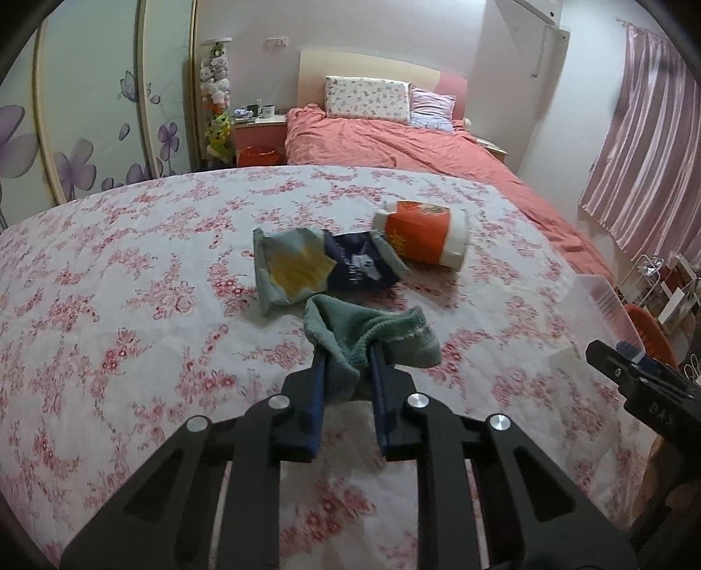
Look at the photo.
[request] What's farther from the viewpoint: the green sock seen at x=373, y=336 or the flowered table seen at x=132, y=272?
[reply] The flowered table
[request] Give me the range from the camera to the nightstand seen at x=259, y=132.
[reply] 160.8 centimetres
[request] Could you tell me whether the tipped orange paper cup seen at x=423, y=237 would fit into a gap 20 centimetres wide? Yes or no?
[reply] Yes
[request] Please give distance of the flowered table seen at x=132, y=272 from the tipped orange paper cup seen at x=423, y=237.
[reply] 25.6 centimetres
